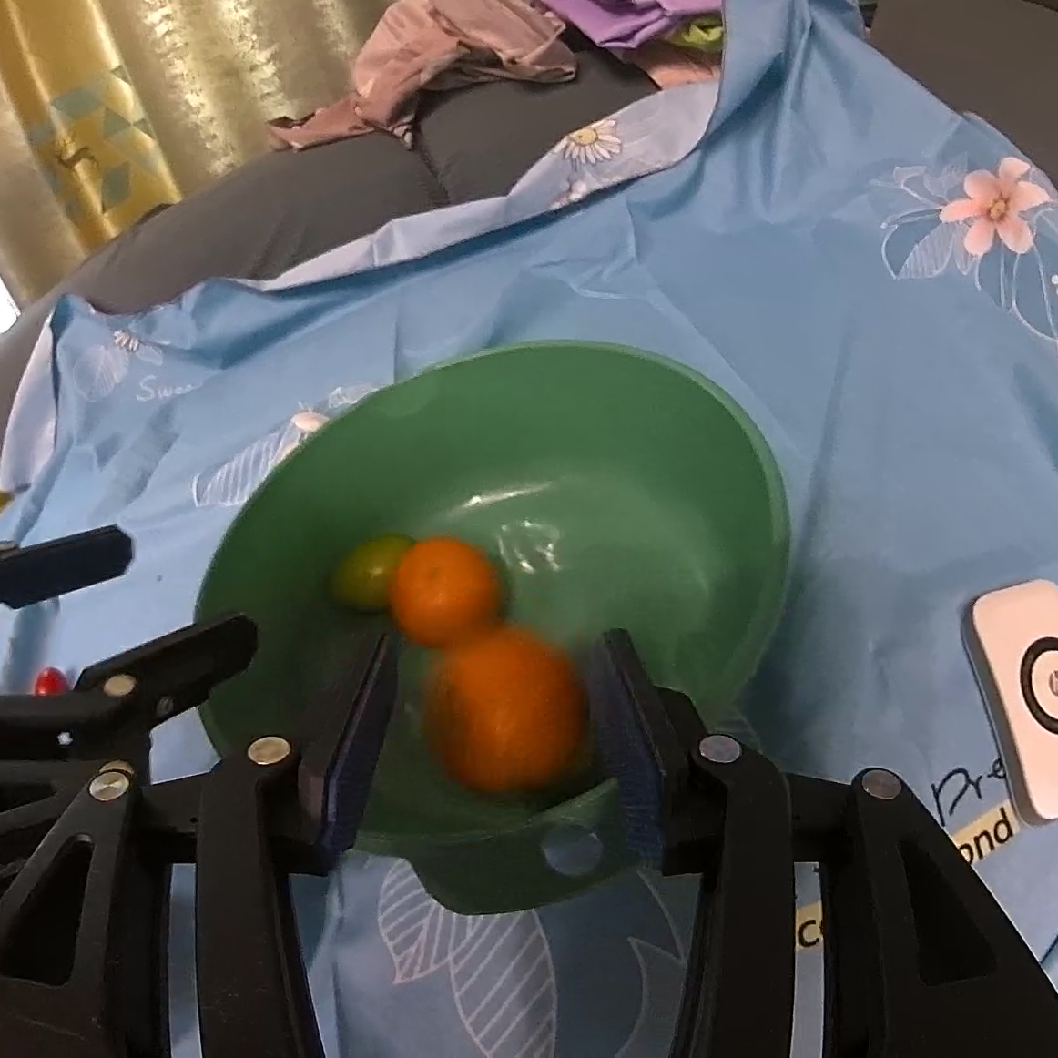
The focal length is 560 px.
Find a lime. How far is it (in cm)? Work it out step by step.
Pixel: (371, 572)
Endpoints: (353, 608), (384, 536)
Apparent size = √((384 − 353)² + (608 − 536)²) = 78 px
Physical size ≈ 3.5 cm
Distance = focal length × physical size ÷ apparent size = 560 × 3.5 ÷ 78 = 25.1 cm
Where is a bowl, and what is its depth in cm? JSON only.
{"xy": [684, 422], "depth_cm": 19.8}
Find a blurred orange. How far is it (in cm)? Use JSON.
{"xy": [506, 713], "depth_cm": 16.4}
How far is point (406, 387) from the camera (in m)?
0.25
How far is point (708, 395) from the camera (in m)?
0.18
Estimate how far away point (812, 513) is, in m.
0.22
